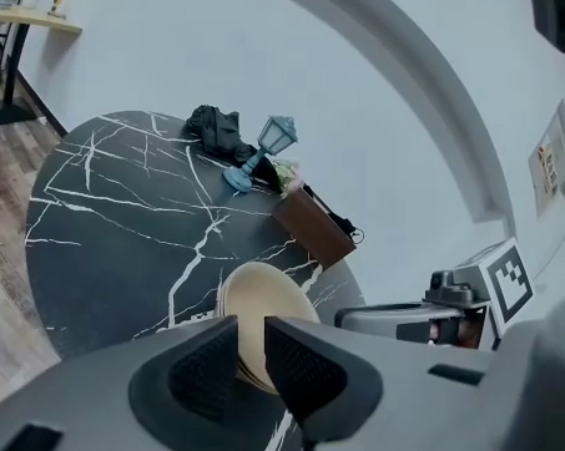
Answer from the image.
Distance of pixel (206, 293) from the lens in m? Leave out the unit.
0.176
what is the distance from camera to pixel (210, 199) minus the distance to pixel (196, 233)
I need it in m. Leave out the unit.
0.075
is pixel (211, 233) nearer to camera compared to pixel (402, 173)
Yes.
What distance separates pixel (130, 74) from the camera in m? Leave out the unit.
0.564
camera to pixel (361, 327) distance pls
I need it in m. Leave out the unit.
0.152
